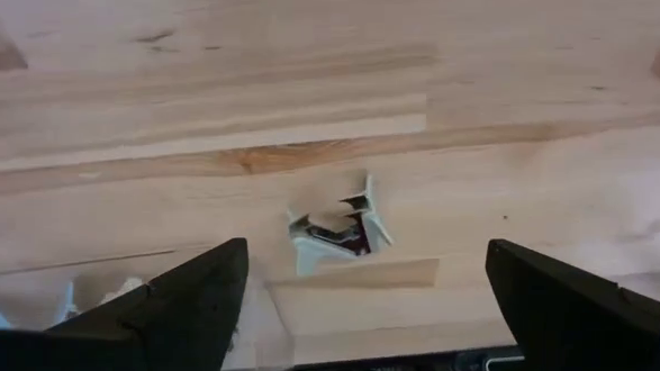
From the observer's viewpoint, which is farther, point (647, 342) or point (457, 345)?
point (457, 345)

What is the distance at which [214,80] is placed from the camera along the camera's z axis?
0.467 ft

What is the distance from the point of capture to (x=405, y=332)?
0.285 meters

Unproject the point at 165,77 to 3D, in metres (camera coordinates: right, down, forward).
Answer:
(-0.063, -0.042, 0.140)

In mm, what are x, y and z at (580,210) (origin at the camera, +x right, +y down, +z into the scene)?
(142, 14, 203)

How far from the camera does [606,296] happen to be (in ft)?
0.220

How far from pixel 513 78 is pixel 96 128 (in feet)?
0.573

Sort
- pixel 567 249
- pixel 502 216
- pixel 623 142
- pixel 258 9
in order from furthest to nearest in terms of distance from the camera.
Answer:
pixel 567 249 → pixel 502 216 → pixel 623 142 → pixel 258 9

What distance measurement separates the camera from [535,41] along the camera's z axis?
0.139 meters

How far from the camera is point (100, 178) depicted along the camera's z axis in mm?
170

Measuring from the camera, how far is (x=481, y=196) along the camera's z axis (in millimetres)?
192

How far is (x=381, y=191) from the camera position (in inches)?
7.32

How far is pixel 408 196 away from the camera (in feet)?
0.619

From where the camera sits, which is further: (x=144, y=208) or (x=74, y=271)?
(x=74, y=271)

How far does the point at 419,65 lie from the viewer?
143mm

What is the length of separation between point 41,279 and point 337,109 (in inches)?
8.22

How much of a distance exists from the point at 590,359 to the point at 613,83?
135mm

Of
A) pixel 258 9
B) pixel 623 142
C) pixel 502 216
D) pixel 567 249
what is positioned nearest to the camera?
pixel 258 9

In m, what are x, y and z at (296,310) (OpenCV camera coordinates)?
(-0.024, 0.089, 0.255)

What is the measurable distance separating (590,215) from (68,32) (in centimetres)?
26.4

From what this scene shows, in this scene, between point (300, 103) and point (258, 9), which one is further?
point (300, 103)

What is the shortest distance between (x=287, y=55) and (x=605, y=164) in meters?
0.166
